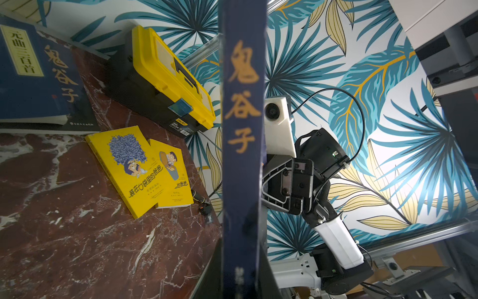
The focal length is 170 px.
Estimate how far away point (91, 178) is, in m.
0.355
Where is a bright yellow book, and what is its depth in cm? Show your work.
Pixel: (133, 167)
Endpoints: (109, 178), (153, 151)
Apparent size = √((153 − 109)² + (178 − 151)²) = 52 px
Actual size ≈ 14.2 cm
Depth = focal length × actual size ÷ apparent size = 170 × 14.2 ÷ 52 = 46.4 cm
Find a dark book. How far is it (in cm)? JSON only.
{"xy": [45, 105], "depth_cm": 29.4}
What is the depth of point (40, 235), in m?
0.257
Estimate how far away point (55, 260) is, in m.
0.260
